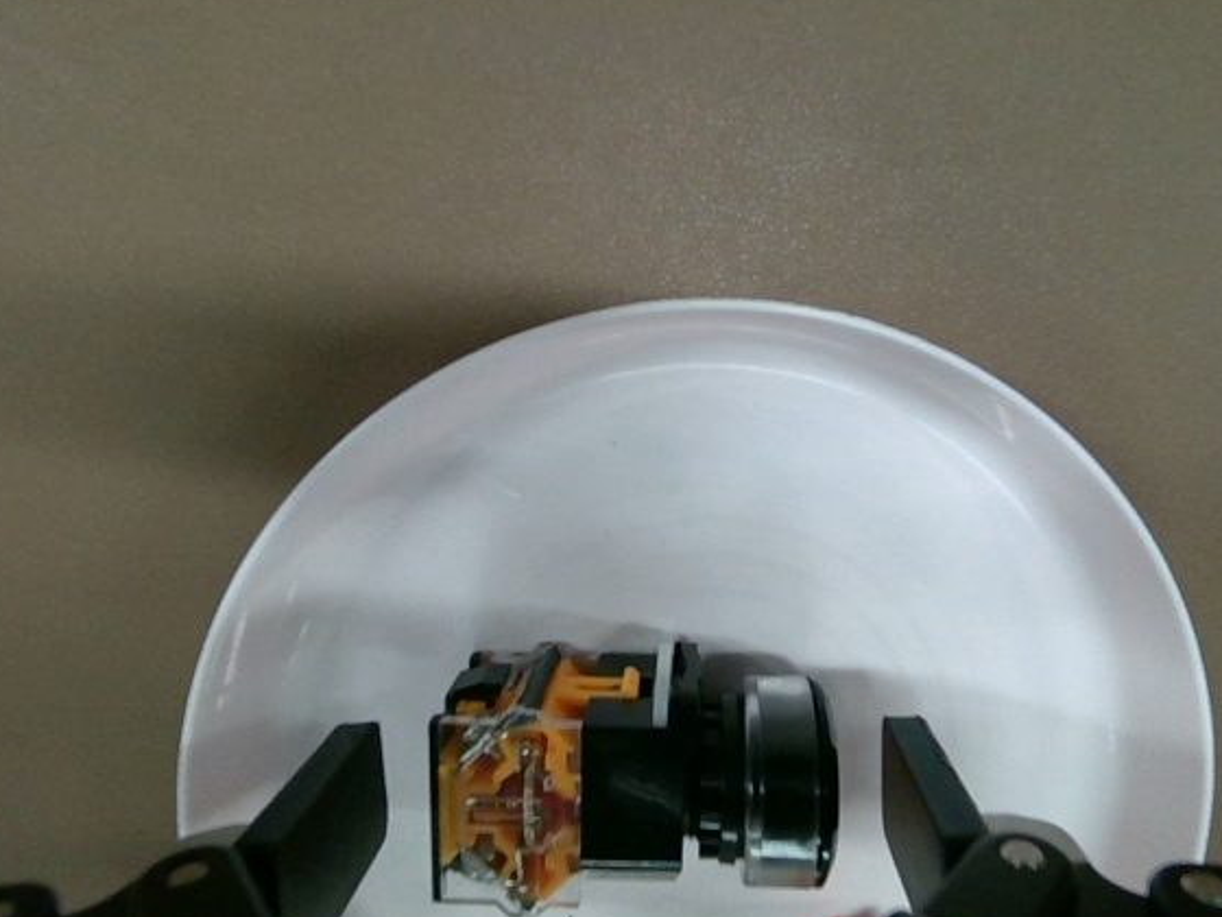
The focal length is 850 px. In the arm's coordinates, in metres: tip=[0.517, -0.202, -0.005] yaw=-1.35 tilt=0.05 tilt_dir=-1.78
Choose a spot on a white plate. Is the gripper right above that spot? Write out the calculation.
White plate: pixel (705, 466)
Going straight down, the gripper lands at: (632, 734)
Gap right in the image ≈ 0.015 m
Gap up in the image ≈ 0.053 m
Image right, in the arm's axes = (cos(yaw), sin(yaw)) = (cos(-1.35), sin(-1.35)) = (0.219, -0.976)
Image up, in the arm's axes = (-sin(yaw), cos(yaw)) = (0.976, 0.219)
Move = gap right × image right + gap up × image up = 0.015 × (0.219, -0.976) + 0.053 × (0.976, 0.219) = (0.055, -0.003) m
Target = tip + move = (0.517, -0.202) + (0.055, -0.003) = (0.572, -0.205) m
Length of the move = √(0.055² + (-0.003)²) = 0.055 m
Lined up (within 0.02 m)? 0.055 ≥ 0.02, so no
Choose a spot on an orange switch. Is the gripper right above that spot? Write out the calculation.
Orange switch: pixel (631, 778)
Going straight down, the gripper lands at: (632, 734)
Gap right in the image ≈ 0.000 m
Gap up in the image ≈ 0.005 m (measured parallel to the ground, though from here the point appears below the landing spot)
Image right, in the arm's axes = (cos(yaw), sin(yaw)) = (cos(-1.35), sin(-1.35)) = (0.219, -0.976)
Image up, in the arm's axes = (-sin(yaw), cos(yaw)) = (0.976, 0.219)
Move = gap right × image right + gap up × image up = 0.000 × (0.219, -0.976) + 0.005 × (0.976, 0.219) = (0.005, 0.001) m
Target = tip + move = (0.517, -0.202) + (0.005, 0.001) = (0.522, -0.201) m
Length of the move = √(0.005² + 0.001²) = 0.005 m
Lined up (within 0.02 m)? 0.005 < 0.02, so yes
